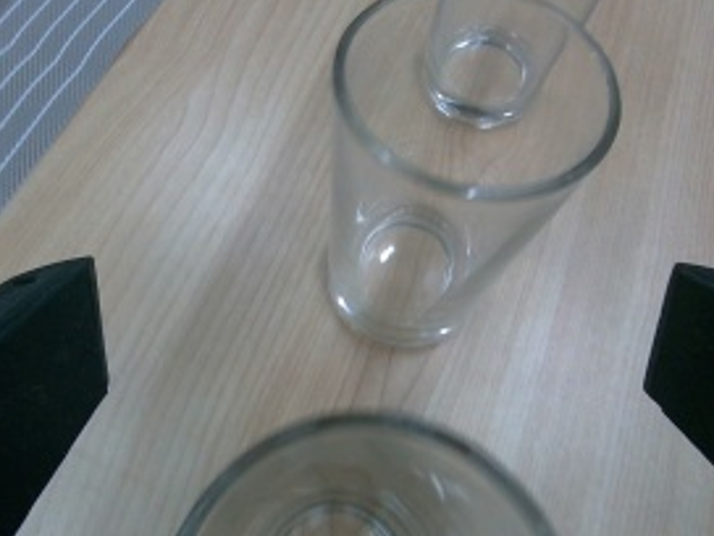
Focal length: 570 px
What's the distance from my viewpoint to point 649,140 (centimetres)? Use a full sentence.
The range from the camera to point 649,140 is 25.9 cm.
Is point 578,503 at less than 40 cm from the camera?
yes
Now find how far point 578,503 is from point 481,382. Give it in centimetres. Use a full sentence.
From point 481,382 to point 578,503 it is 5.0 cm.
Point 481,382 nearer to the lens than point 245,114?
yes
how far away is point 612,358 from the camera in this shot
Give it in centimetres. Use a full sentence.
Judging by eye, point 612,358 is 21.8 cm from the camera.
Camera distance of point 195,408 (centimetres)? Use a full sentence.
The distance from the camera to point 195,408 comes out to 19.9 cm.
